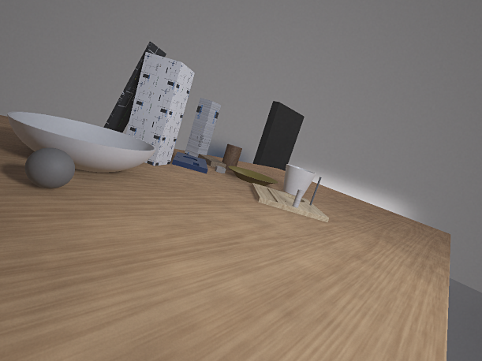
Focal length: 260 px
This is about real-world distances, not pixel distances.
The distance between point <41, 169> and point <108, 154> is 8.8 cm.
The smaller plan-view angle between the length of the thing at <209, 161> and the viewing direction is 36 degrees.
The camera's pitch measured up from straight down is 81 degrees.
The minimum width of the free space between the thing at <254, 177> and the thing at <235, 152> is 3.1 cm.
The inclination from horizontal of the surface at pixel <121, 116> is 74 degrees.
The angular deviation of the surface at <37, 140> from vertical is 31 degrees.
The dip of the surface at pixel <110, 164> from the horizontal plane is 45 degrees.
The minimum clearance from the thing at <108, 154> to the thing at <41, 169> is 2.6 cm.
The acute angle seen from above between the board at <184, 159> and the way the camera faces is 13 degrees.
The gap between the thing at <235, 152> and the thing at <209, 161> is 0.9 cm.
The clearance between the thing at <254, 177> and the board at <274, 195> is 1.7 cm.
